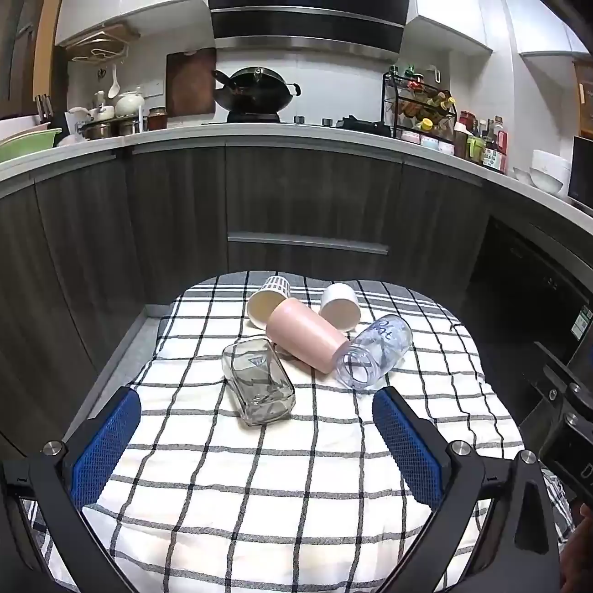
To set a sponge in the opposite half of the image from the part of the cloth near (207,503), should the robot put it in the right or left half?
right
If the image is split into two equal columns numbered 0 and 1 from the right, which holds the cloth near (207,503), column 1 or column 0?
column 1
